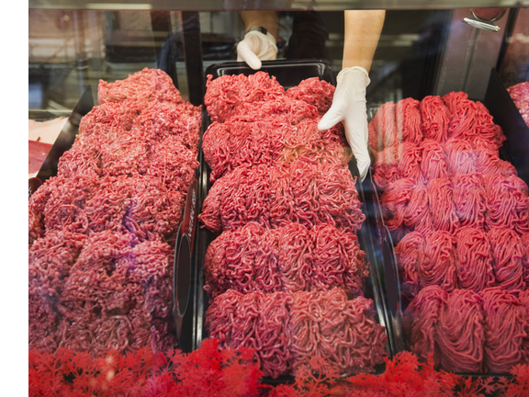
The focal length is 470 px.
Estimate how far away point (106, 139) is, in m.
0.889
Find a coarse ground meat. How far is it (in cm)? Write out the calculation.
Pixel: (114, 223)
Opposite edges: (81, 350), (152, 72)
Size in pixels = sqrt((152 - 81)**2 + (350 - 72)**2) = 287 px
Real size ~ 44.4 cm
Depth = focal length * real size / size in pixels = 470 * 44.4 / 287 = 72.7 cm
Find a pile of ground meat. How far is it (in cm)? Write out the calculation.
Pixel: (285, 229)
Opposite edges: (254, 74), (307, 364)
Size in pixels = sqrt((307 - 254)**2 + (364 - 74)**2) = 295 px
Real size ~ 47.2 cm
Depth = focal length * real size / size in pixels = 470 * 47.2 / 295 = 75.2 cm
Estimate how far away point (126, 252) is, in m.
0.668
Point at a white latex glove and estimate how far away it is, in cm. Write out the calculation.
Pixel: (351, 113)
Opposite edges: (346, 68), (361, 179)
Size in pixels = sqrt((361 - 346)**2 + (179 - 68)**2) = 112 px
Real size ~ 20.6 cm
Depth = focal length * real size / size in pixels = 470 * 20.6 / 112 = 86.4 cm
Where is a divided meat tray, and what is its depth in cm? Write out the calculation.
Pixel: (205, 236)
Opposite edges: (265, 379), (298, 62)
Size in pixels = sqrt((298 - 265)**2 + (379 - 62)**2) = 319 px
Real size ~ 52.6 cm
Depth = focal length * real size / size in pixels = 470 * 52.6 / 319 = 77.5 cm
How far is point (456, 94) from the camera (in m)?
1.000
